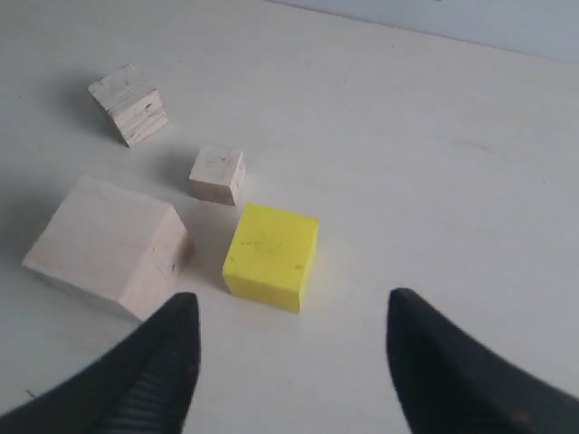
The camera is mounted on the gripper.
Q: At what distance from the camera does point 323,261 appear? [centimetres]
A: It's 39.3cm away.
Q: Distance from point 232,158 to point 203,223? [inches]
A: Somewhere around 2.7in.
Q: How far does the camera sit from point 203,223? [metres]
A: Roughly 0.416m from the viewpoint.
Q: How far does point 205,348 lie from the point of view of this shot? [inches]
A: The camera is 14.3in from point 205,348.
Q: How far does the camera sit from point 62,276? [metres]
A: Roughly 0.311m.
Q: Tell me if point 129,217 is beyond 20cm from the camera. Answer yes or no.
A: Yes
